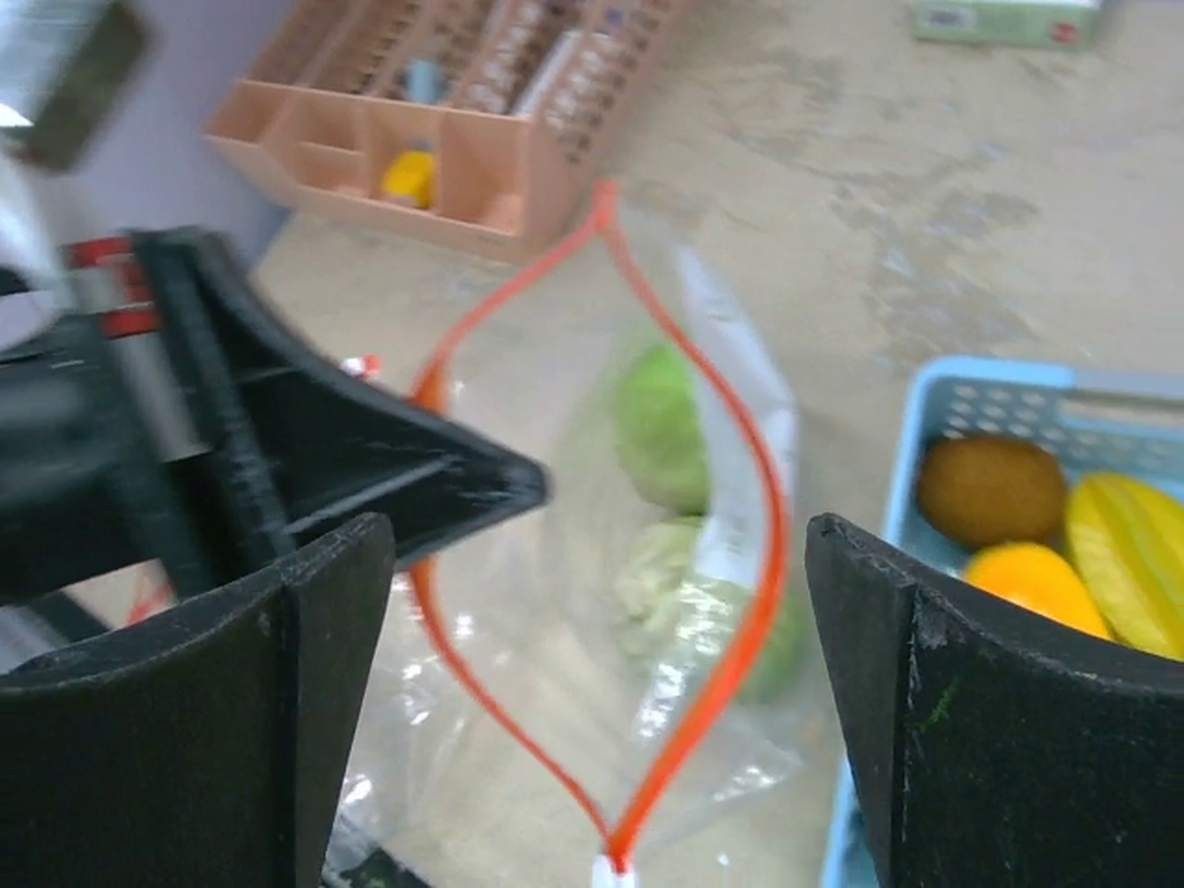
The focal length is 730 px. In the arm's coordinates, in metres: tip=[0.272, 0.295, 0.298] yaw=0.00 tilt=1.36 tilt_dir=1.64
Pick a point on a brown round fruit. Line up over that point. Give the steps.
Brown round fruit: pixel (988, 489)
Spot straight below the gripper: (776, 701)
Offset right in the picture ≈ 0.118 m
Offset up in the picture ≈ 0.086 m
Picture right, in the arm's axes = (cos(yaw), sin(yaw)) = (cos(0.00), sin(0.00)) = (1.000, 0.000)
Picture up, in the arm's axes = (-sin(yaw), cos(yaw)) = (0.000, 1.000)
Move = offset right · picture right + offset up · picture up = 0.118 · (1.000, 0.000) + 0.086 · (0.000, 1.000) = (0.118, 0.086) m
New position = tip + move = (0.272, 0.295) + (0.118, 0.086) = (0.390, 0.381) m
Length of the move = √(0.118² + 0.086²) = 0.146 m
Lined up before the move (within 0.02 m)? 0.146 ≥ 0.02, so no
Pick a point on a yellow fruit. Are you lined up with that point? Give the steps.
Yellow fruit: pixel (1123, 528)
Spot straight below the gripper: (776, 701)
Offset right in the picture ≈ 0.170 m
Offset up in the picture ≈ 0.061 m
Picture right, in the arm's axes = (cos(yaw), sin(yaw)) = (cos(0.00), sin(0.00)) = (1.000, 0.000)
Picture up, in the arm's axes = (-sin(yaw), cos(yaw)) = (0.000, 1.000)
Move = offset right · picture right + offset up · picture up = 0.170 · (1.000, 0.000) + 0.061 · (0.000, 1.000) = (0.170, 0.061) m
New position = tip + move = (0.272, 0.295) + (0.170, 0.061) = (0.442, 0.356) m
Length of the move = √(0.170² + 0.061²) = 0.181 m
Lined up (within 0.02 m)? 0.181 ≥ 0.02, so no
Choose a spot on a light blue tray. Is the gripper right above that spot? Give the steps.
Light blue tray: pixel (1096, 417)
Spot straight below the gripper: (776, 701)
Offset right in the picture ≈ 0.169 m
Offset up in the picture ≈ 0.111 m
Picture right, in the arm's axes = (cos(yaw), sin(yaw)) = (cos(0.00), sin(0.00)) = (1.000, 0.000)
Picture up, in the arm's axes = (-sin(yaw), cos(yaw)) = (0.000, 1.000)
Move = offset right · picture right + offset up · picture up = 0.169 · (1.000, 0.000) + 0.111 · (0.000, 1.000) = (0.169, 0.111) m
New position = tip + move = (0.272, 0.295) + (0.169, 0.111) = (0.441, 0.406) m
Length of the move = √(0.169² + 0.111²) = 0.202 m
Lined up (within 0.02 m)? 0.202 ≥ 0.02, so no
